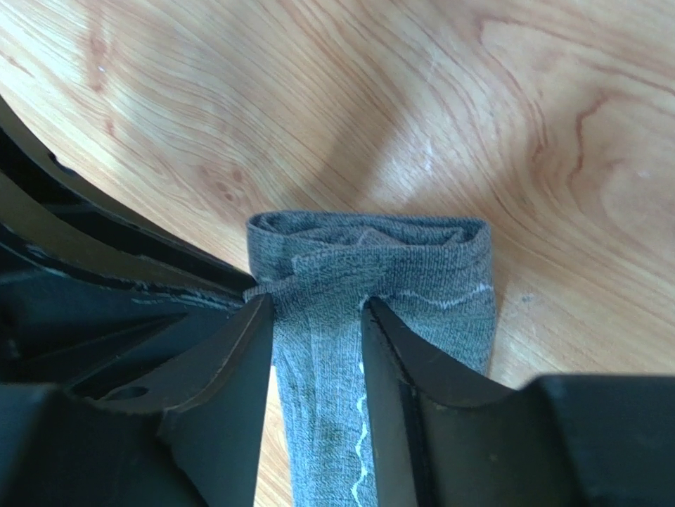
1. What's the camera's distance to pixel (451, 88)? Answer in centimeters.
14.6 centimeters
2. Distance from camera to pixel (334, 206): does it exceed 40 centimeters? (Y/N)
N
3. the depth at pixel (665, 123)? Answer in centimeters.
12.6 centimeters
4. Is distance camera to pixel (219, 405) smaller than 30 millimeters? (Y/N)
N
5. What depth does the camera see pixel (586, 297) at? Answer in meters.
0.150 meters
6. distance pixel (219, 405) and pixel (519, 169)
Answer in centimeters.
11.6 centimeters
